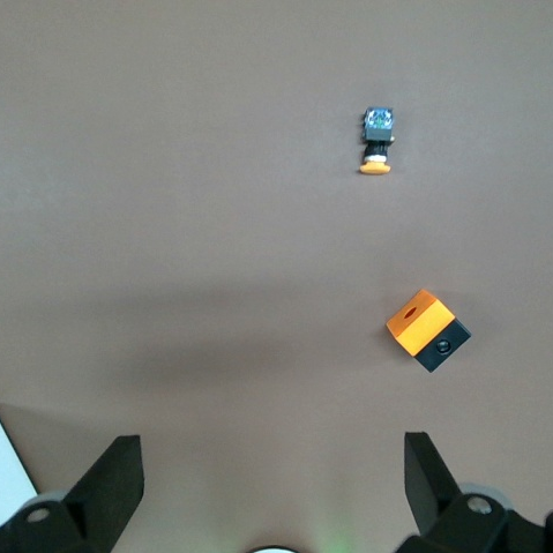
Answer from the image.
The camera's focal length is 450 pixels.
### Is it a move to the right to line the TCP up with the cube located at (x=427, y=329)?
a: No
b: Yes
b

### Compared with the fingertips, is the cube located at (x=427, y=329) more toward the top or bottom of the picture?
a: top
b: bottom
a

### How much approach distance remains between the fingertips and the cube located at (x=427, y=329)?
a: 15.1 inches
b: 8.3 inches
a

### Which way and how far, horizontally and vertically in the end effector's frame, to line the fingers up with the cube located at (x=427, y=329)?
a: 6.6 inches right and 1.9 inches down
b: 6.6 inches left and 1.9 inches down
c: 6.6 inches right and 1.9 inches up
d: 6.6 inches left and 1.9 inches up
a

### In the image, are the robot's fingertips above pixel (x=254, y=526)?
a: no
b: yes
b

